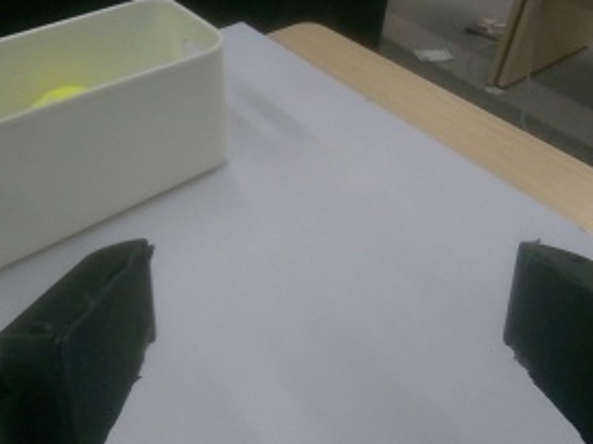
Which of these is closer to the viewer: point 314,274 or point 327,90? Point 314,274
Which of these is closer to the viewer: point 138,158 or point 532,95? Point 138,158
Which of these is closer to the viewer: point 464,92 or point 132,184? Point 132,184
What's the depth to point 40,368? Approx. 6.1 centimeters
